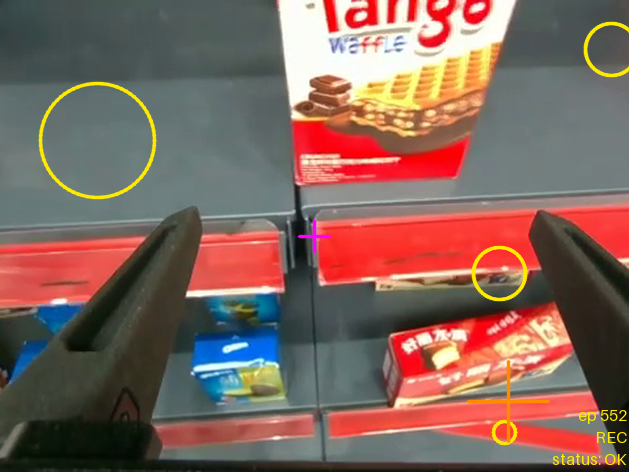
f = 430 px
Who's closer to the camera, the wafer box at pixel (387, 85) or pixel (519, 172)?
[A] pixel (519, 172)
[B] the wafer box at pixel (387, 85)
B
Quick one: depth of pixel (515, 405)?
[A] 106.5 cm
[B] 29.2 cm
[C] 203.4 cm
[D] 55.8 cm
D
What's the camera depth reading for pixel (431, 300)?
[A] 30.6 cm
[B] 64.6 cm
B
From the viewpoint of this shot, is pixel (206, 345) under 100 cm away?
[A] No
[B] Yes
B
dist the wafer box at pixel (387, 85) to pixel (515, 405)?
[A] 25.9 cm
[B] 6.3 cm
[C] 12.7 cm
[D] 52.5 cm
D
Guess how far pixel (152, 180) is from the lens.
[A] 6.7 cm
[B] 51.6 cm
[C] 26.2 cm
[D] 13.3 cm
C
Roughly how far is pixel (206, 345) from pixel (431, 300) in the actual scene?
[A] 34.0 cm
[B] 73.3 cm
A
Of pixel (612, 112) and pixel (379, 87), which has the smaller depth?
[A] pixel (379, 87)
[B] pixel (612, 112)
A
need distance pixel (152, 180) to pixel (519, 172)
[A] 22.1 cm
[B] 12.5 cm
A
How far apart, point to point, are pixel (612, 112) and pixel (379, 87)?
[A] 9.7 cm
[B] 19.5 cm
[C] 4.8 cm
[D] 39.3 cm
B
